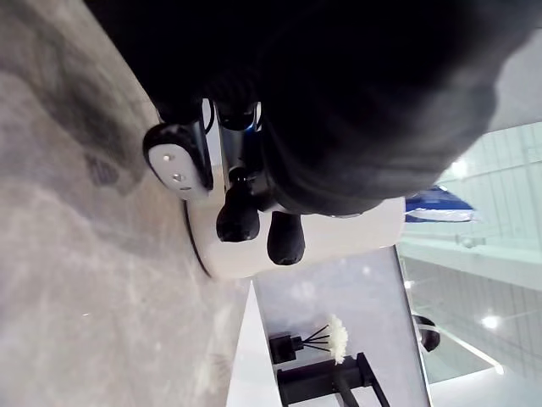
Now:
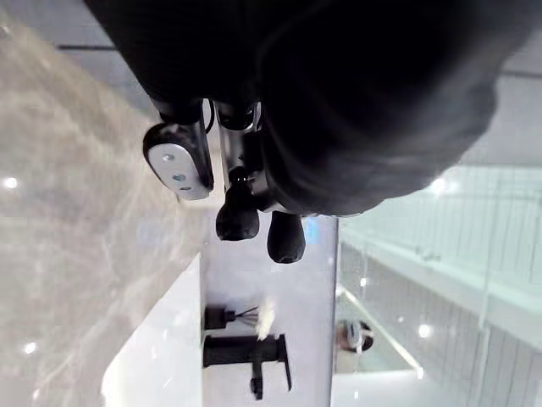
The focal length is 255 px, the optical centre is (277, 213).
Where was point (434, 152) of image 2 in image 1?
on the gripper
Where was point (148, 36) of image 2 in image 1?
on the gripper
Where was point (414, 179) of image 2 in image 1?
on the gripper
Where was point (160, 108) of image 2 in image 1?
on the gripper
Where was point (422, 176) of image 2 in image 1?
on the gripper
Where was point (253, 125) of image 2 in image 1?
on the gripper
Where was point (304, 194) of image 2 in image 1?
on the gripper
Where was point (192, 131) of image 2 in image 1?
on the gripper
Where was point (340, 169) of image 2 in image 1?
on the gripper
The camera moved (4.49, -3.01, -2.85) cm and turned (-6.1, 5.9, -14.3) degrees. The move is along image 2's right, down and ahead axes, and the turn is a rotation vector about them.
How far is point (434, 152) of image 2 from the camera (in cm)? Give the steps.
In image 1: it moves with the camera, so can't triangulate
Depth ≈ 5.1 cm
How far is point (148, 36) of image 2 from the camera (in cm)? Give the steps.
In image 1: it moves with the camera, so can't triangulate
Depth ≈ 5.2 cm
